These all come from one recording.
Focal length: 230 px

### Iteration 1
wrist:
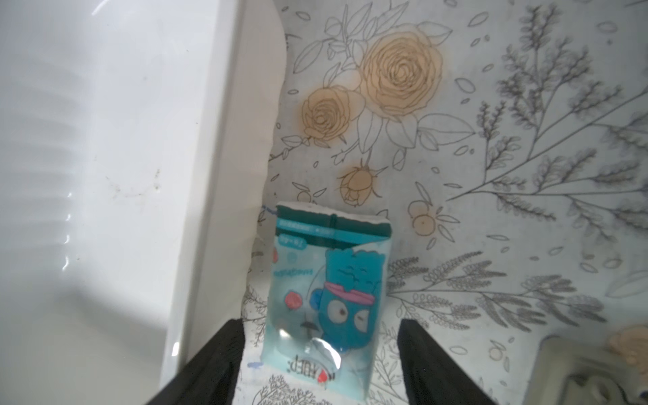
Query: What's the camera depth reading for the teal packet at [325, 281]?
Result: roughly 3.8 inches
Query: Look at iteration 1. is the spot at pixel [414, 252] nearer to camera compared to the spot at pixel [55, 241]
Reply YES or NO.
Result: YES
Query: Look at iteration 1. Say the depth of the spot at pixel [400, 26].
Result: roughly 4.4 inches

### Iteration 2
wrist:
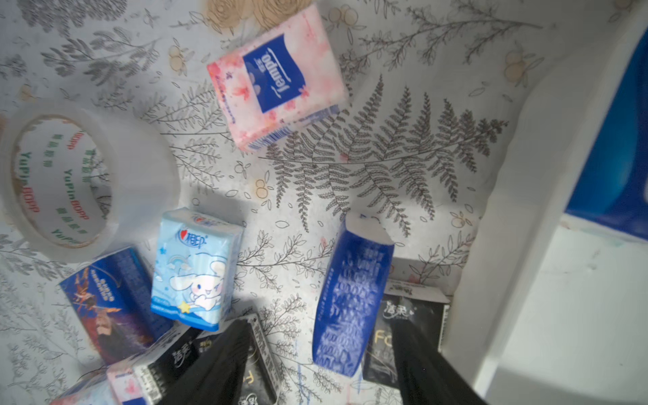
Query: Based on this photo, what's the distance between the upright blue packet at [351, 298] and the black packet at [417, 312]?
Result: roughly 2.1 inches

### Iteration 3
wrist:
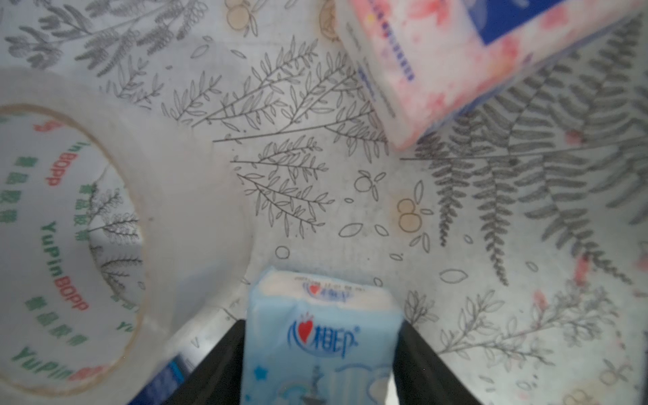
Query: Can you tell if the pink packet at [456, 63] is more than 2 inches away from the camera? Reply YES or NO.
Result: YES
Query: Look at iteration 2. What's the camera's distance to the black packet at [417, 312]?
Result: roughly 5.5 inches
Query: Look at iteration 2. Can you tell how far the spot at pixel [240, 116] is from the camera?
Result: roughly 5.3 inches
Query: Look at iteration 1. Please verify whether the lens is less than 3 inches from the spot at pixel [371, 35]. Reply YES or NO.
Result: NO
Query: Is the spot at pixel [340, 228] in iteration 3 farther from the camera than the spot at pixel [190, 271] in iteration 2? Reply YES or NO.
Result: NO
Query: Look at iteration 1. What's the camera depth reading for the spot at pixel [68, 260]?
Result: roughly 6.0 inches
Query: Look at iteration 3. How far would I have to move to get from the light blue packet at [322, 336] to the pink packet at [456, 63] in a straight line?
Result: roughly 3.2 inches
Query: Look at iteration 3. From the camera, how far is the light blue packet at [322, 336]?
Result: roughly 2.7 inches
